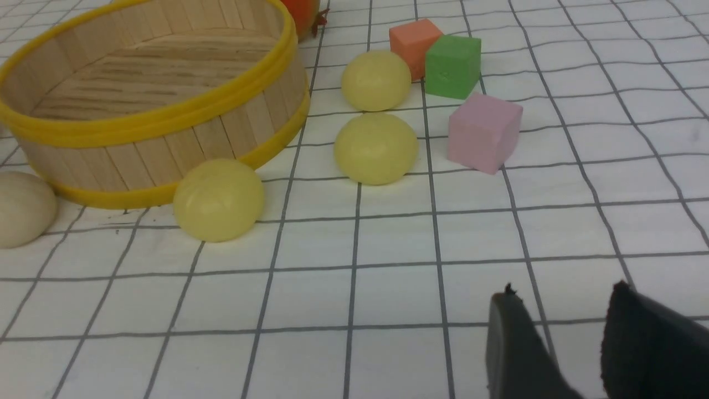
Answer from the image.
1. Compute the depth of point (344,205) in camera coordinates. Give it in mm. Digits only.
326
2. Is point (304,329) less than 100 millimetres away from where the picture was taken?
no
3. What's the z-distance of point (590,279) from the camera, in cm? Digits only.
26.2
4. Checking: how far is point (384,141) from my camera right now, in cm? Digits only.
32.0
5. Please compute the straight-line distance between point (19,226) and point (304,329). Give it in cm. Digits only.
20.8
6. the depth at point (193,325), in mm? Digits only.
273
